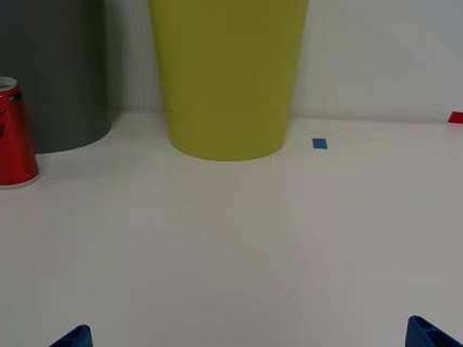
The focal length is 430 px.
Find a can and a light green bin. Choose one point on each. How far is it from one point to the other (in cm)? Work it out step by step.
Can: pixel (9, 131), depth ≈ 42.1 cm
Light green bin: pixel (228, 45), depth ≈ 44.4 cm
Difference in the image plane ≈ 23.5 cm
Depth difference = 44.4 - 42.1 = 2.3 cm
Straight-line distance = √(difference in the image plane² + depth difference²) = √(23.5² + 2.3²) = 23.6 cm
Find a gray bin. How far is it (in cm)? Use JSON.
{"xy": [45, 38], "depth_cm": 46.3}
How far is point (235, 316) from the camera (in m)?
0.30
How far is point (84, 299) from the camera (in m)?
0.31
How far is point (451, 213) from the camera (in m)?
0.44
